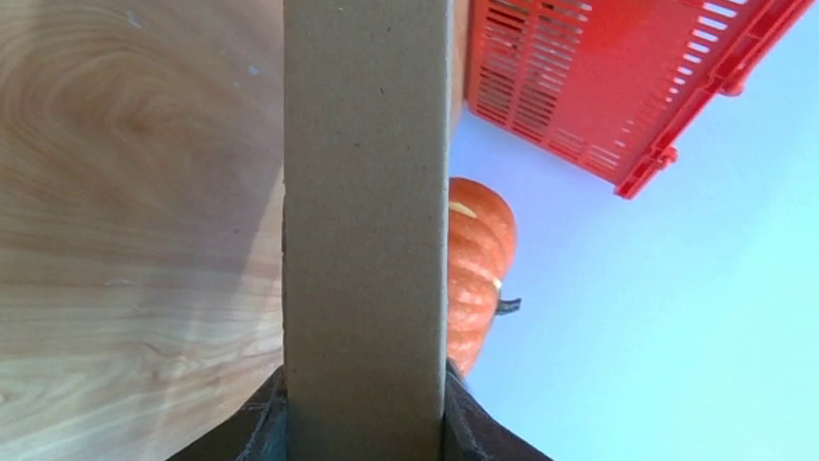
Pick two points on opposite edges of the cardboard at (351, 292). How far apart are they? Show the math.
True size ≈ 3.0 cm
Endpoints: (284, 292), (445, 292)
Size in pixels = 445 - 284 = 161 px
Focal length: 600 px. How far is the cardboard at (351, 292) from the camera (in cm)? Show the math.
Distance from the camera = focal length · true size / size in pixels = 600 · 3.0 / 161 = 11.2 cm
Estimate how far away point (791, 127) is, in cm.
76.2
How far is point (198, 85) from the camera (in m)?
0.213
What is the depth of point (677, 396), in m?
0.801
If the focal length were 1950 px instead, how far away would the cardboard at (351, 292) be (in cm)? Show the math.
Distance from the camera = focal length · true size / size in pixels = 1950 · 3.0 / 161 = 36.3 cm
